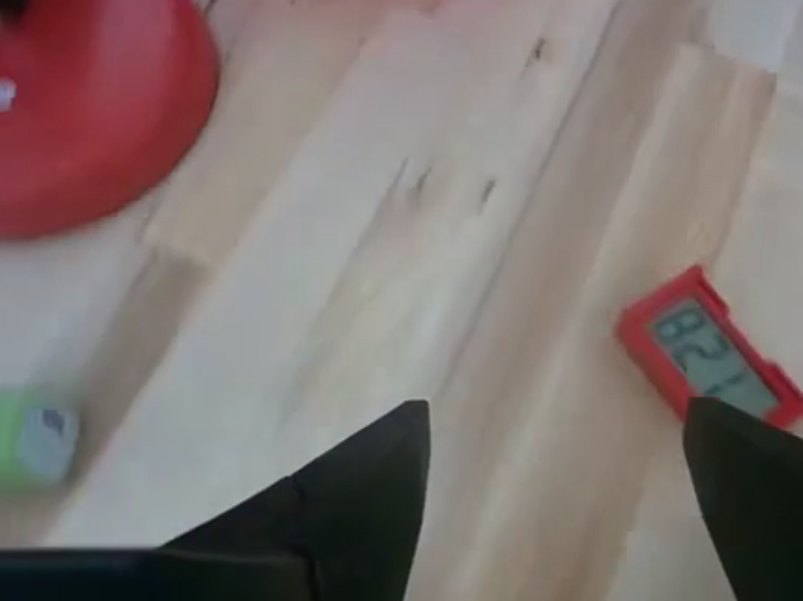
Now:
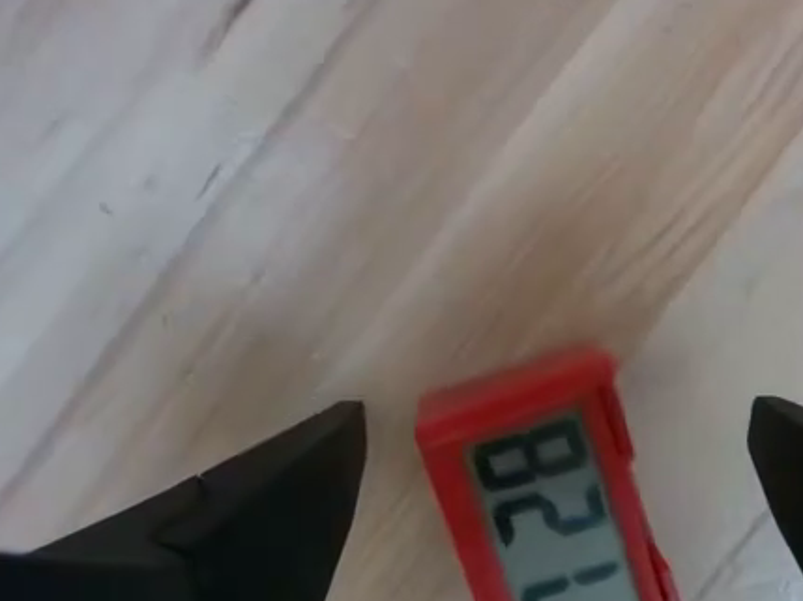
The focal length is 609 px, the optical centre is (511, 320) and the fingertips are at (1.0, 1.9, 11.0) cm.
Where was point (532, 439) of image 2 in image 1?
[676, 317]
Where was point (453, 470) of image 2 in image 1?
[646, 339]
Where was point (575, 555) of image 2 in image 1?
[722, 370]
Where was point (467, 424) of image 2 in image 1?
[644, 316]
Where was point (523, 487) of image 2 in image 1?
[681, 341]
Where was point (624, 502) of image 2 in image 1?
[736, 338]
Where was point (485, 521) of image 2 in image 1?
[671, 361]
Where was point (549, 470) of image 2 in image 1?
[690, 330]
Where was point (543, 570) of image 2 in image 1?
[708, 381]
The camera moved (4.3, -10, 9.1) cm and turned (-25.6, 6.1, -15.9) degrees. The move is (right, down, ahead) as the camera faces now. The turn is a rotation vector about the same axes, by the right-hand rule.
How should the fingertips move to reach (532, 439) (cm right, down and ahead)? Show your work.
Match in image 1: (676, 317)
Lens distortion: small
Corrected for the turn = (676, 317) rotated by (25.6, -6.1, 15.9) degrees = (654, 74)
Shift in y = 74 - 439 = -365 px
Pixels from centre = 74 - 320 = -246 px
Depth = (focal length · move down - pixels from centre · move ahead) / shift = (609 · (-10) - (-246) · 9.1) / (-365) = (-6090 - (-2238.6)) / (-365) = -3851.4 / (-365) = 10.6 cm
Right of the camera = (x - centre x) · depth / focal length = (532 - 511) · 10.6 / 609 = 0.4 cm
Down from the camera = (y - centre y) · depth / focal length = (439 - 320) · 10.6 / 609 = 2.1 cm
Offset = (right, down, depth) - fingertips = (0.4, 2.1, 10.6) - (1.0, 1.9, 11.0) = (-0.6, 0.2, -0.4) cm
Between the fingers? yes
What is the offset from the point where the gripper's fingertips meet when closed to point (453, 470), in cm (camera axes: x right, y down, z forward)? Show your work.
Match in image 1: (646, 339)
Lens distortion: small
Corrected for the turn = (646, 339) rotated by (25.6, -6.1, 15.9) degrees = (615, 88)
Shift in y = 88 - 470 = -382 px
Pixels from centre = 88 - 320 = -232 px
Depth = (focal length · move down - pixels from centre · move ahead) / shift = (609 · (-10) - (-232) · 9.1) / (-382) = (-6090 - (-2111.2)) / (-382) = -3978.8 / (-382) = 10.4 cm
Right of the camera = (x - centre x) · depth / focal length = (453 - 511) · 10.4 / 609 = -1.0 cm
Down from the camera = (y - centre y) · depth / focal length = (470 - 320) · 10.4 / 609 = 2.6 cm
Offset = (right, down, depth) - fingertips = (-1.0, 2.6, 10.4) - (1.0, 1.9, 11.0) = (-2.0, 0.7, -0.6) cm
Between the fingers? yes
